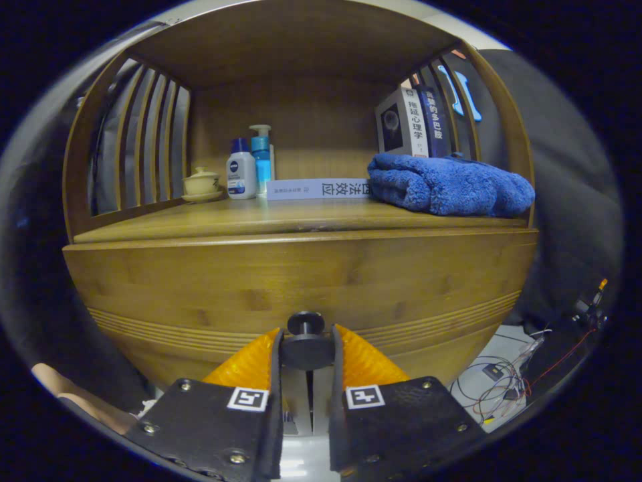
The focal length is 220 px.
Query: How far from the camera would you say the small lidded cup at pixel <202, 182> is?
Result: 37.0 cm
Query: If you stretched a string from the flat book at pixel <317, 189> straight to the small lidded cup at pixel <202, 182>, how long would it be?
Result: 23.5 cm
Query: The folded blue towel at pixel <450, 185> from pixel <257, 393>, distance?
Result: 19.4 cm
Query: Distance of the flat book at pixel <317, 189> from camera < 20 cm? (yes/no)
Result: No
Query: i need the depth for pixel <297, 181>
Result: 32.2 cm
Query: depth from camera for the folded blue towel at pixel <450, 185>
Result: 14.9 cm
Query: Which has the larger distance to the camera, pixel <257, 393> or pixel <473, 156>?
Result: Pixel <473, 156>
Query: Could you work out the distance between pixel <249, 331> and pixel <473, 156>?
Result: 38.1 cm
